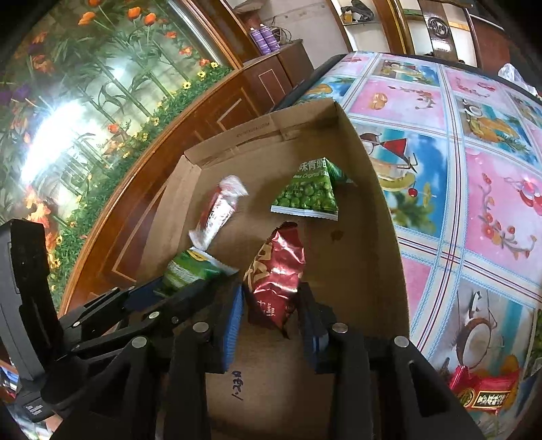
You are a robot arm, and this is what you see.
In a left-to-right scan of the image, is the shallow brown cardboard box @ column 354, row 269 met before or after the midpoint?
after
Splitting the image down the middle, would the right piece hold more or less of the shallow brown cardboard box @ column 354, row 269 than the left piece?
more
